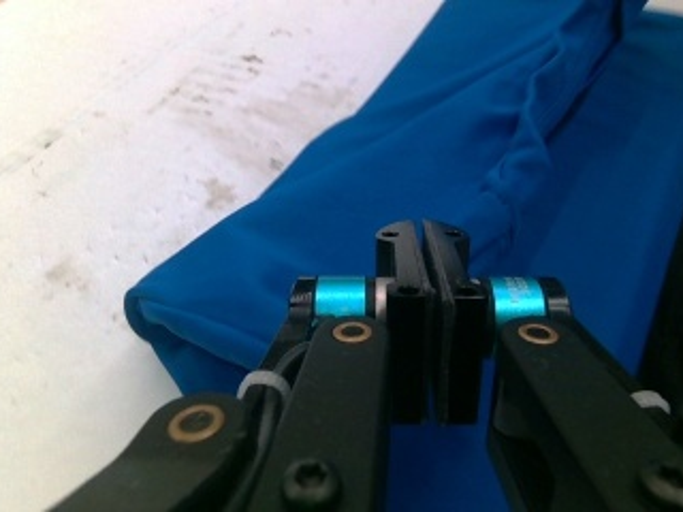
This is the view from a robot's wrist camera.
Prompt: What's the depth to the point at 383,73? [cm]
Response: Around 26.3 cm.

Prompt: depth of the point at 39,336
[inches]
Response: The point at 39,336 sits about 7.6 in away.

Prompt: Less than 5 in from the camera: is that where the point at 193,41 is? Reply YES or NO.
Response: NO.

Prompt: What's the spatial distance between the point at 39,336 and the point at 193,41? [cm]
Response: Roughly 22.1 cm in a straight line.

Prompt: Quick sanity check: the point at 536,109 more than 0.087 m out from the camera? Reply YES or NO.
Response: YES.

